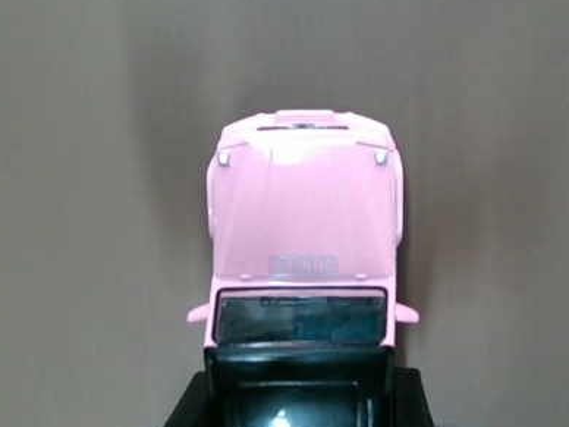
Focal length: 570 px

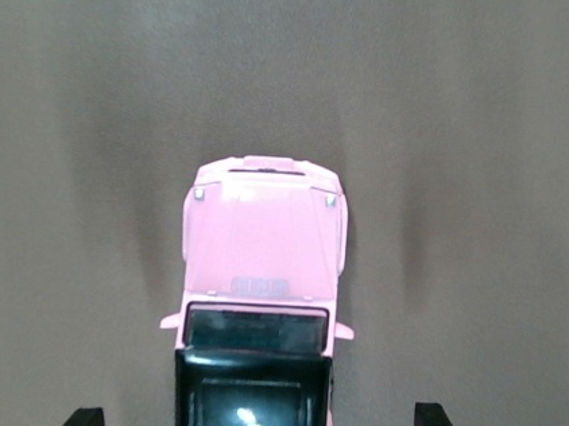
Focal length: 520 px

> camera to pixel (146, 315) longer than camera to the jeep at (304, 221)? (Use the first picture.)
Yes.
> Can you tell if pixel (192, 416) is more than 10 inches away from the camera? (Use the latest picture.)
No.
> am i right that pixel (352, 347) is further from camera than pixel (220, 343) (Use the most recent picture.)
Yes.
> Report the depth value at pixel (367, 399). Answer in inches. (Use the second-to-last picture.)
Its depth is about 4.9 inches.
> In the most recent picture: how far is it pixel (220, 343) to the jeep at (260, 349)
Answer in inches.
That's roughly 0.4 inches.
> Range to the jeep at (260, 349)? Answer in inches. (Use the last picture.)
The depth is 5.1 inches.
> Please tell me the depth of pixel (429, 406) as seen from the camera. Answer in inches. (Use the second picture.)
Roughly 5.6 inches from the viewpoint.
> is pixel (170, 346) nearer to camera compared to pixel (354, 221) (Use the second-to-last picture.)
No.
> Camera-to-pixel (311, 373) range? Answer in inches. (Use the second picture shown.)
It's roughly 5.1 inches from the lens.
